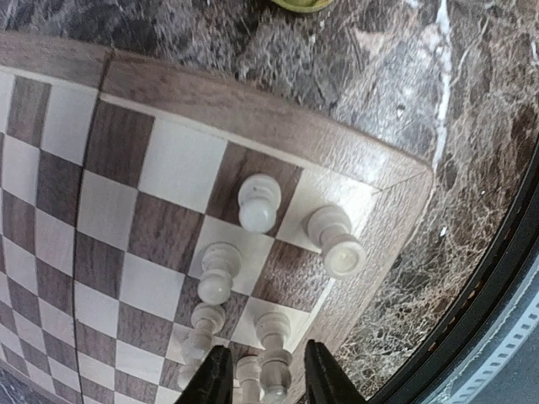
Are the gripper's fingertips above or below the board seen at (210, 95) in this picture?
below

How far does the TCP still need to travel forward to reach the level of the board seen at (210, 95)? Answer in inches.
approx. 1.7 in

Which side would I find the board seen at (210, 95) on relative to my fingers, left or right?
left

